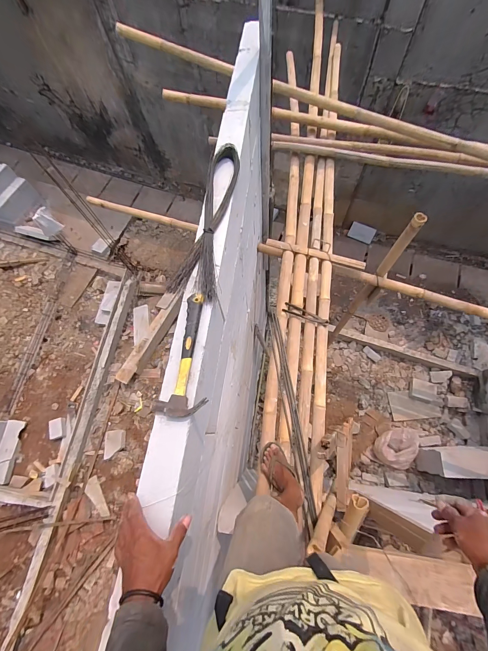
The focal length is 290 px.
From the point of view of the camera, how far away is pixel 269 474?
120.5 centimetres

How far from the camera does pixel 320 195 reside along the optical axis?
1.754m

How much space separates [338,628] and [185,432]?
368 mm

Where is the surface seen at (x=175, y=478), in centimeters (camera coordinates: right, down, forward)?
(-12.6, 28.2, 53.9)

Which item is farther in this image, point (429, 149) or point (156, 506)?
point (429, 149)

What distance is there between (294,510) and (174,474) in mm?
645

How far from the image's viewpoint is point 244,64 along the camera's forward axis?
1.011 m

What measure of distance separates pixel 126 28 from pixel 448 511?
2.462 metres

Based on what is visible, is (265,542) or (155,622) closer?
(155,622)

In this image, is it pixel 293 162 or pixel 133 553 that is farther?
pixel 293 162

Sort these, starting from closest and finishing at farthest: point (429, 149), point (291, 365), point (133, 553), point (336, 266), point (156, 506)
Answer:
point (133, 553) → point (156, 506) → point (291, 365) → point (336, 266) → point (429, 149)

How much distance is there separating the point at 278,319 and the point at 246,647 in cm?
126.5

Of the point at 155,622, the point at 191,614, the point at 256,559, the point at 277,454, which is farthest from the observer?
the point at 277,454

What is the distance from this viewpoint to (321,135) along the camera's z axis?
1.987m

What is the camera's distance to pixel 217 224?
0.736m

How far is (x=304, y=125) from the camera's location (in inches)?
77.17

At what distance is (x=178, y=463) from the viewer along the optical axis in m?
0.549

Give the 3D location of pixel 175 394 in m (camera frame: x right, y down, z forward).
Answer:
(-0.134, 0.135, 0.575)

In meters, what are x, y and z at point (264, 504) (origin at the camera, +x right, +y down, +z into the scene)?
(0.052, 0.452, 0.739)

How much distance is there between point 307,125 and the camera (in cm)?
193.0

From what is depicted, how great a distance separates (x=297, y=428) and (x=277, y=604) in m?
1.018

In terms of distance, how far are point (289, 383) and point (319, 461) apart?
13.91 inches
